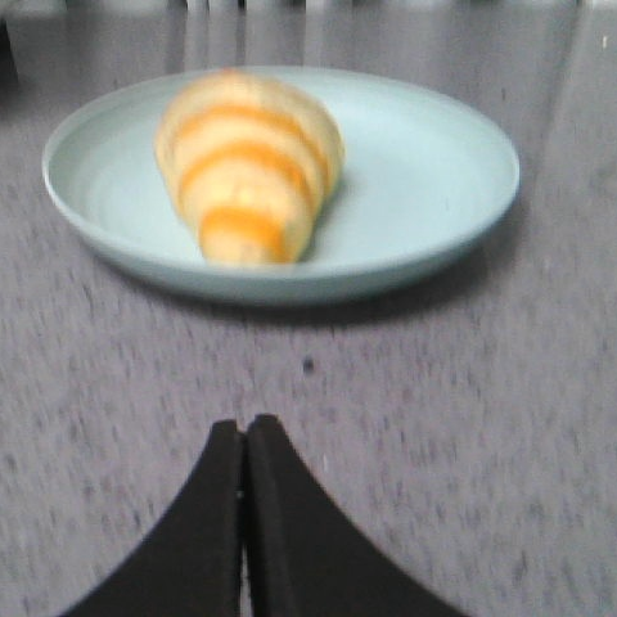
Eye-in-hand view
Query: How much approach distance remains between the fingertips and the bread?
Result: That'd be 14.8 cm.
Query: up or down, gripper frame, gripper line to the bread, how far
Result: Approximately 3.9 cm up.
